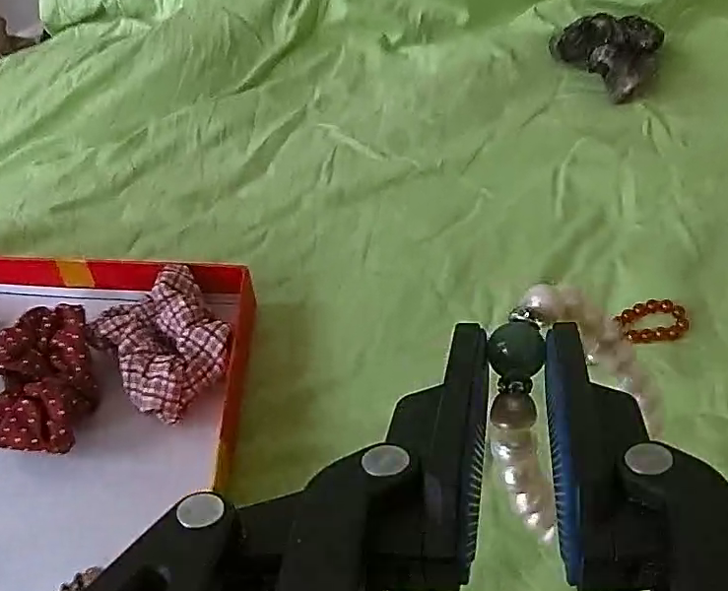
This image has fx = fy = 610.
measured depth of the green bedspread at (424,158): 441 mm
measured depth of the red tray at (231,373): 305 mm
measured depth of the dark scrunchie at (612,42): 443 mm
measured depth of the point at (349,389): 318 mm
measured depth of the point at (256,84): 548 mm
measured depth of the point at (459,562): 74 mm
